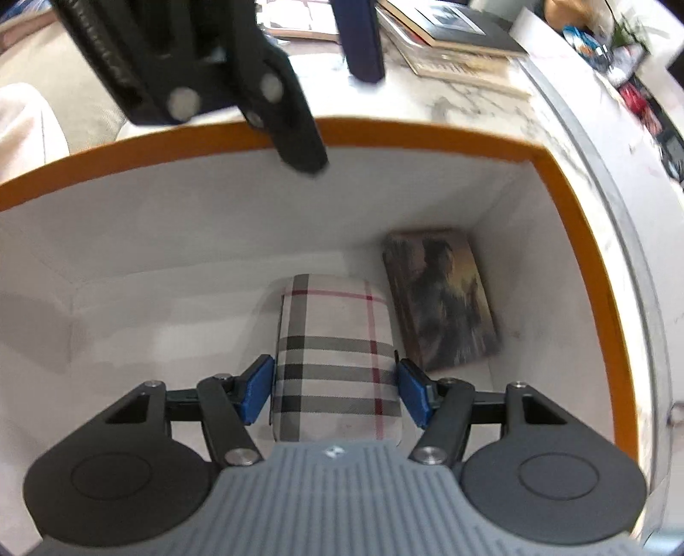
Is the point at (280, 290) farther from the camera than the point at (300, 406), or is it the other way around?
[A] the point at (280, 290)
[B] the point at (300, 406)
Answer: [A]
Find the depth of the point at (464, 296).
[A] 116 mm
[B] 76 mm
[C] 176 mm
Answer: [C]
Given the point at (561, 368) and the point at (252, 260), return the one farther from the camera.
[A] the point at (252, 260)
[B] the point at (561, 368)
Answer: [A]
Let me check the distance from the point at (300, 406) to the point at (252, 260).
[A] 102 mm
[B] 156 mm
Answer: [A]
